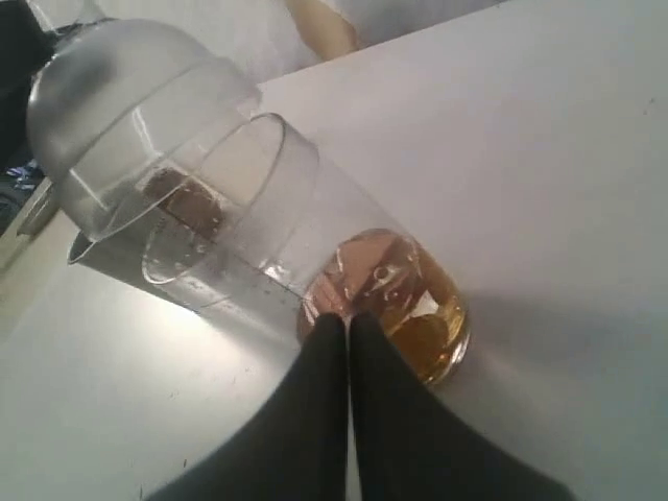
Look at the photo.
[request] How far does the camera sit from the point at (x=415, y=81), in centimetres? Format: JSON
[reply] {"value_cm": 46.7}
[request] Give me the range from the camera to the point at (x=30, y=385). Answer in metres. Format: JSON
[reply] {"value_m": 0.717}
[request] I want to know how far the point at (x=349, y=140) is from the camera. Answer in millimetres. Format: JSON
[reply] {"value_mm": 489}
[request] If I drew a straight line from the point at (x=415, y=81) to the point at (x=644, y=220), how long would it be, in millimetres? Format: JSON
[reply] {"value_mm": 270}
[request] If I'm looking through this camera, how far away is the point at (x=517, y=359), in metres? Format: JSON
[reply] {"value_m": 0.243}
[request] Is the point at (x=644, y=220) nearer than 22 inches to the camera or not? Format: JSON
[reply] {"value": true}
